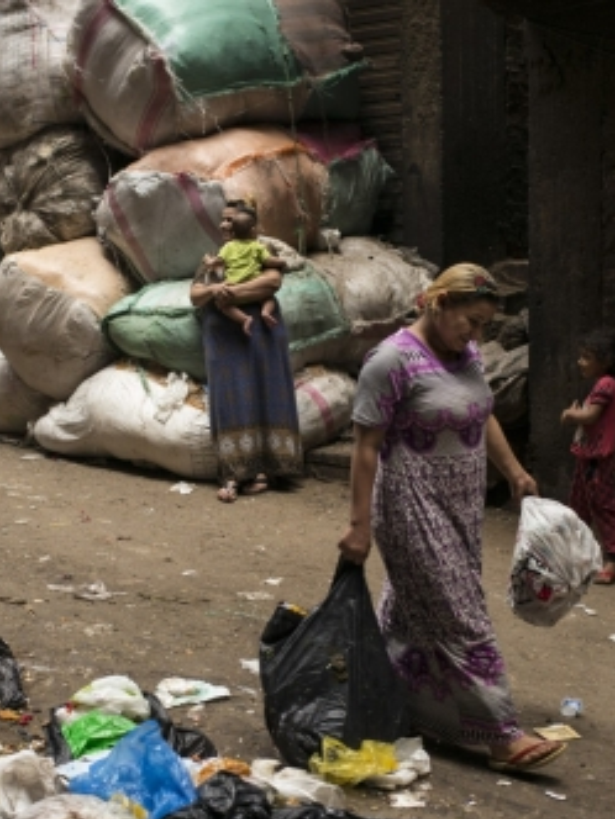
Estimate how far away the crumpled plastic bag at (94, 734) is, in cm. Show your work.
Edges: (63, 744), (135, 722)
True span ≈ 22.0 cm
Apparent span = √((135 − 63)² + (744 − 722)²) = 75 px
Focal length ≈ 1390 px
Depth = focal length × true span / apparent span = 1390 × 22.0 / 75 = 407.7 cm
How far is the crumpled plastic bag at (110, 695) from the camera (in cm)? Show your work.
Edges: (71, 697), (150, 714)
True span ≈ 25.0 cm
Apparent span = √((150 − 71)² + (714 − 697)²) = 81 px
Depth = focal length × true span / apparent span = 1390 × 25.0 / 81 = 429.0 cm
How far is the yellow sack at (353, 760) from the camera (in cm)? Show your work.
Edges: (309, 760), (398, 765)
True span ≈ 26.0 cm
Apparent span = √((398 − 309)² + (765 − 760)²) = 89 px
Depth = focal length × true span / apparent span = 1390 × 26.0 / 89 = 406.1 cm
